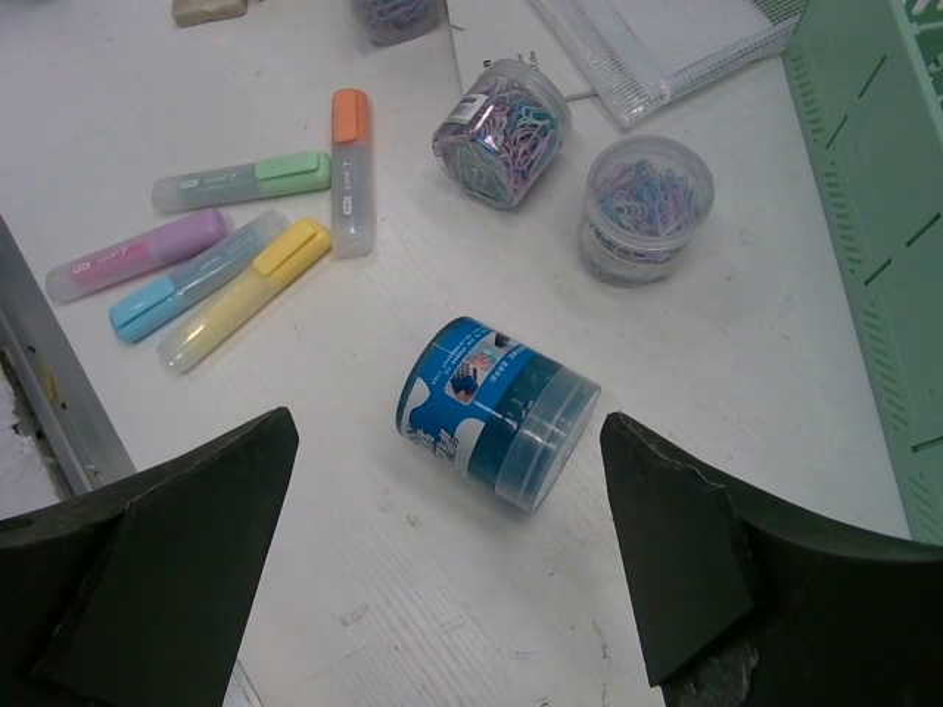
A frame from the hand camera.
Rotate the picture so its right edge becomes the top. Is the orange highlighter seen at column 351, row 180 now above or below the blue jar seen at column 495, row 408? below
Starting above the pink highlighter seen at column 192, row 234, does the gripper need to move left in the image to reach the blue jar? no
For a vector drawn from the pink highlighter seen at column 192, row 234 to the orange highlighter seen at column 351, row 180 in image coordinates, does its horizontal component point right or left? right
